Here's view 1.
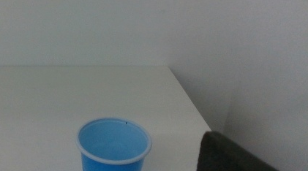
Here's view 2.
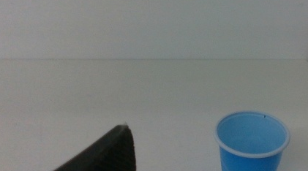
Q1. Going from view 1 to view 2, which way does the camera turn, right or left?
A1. left

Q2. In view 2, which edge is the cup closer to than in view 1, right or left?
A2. right

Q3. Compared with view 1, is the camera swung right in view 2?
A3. no

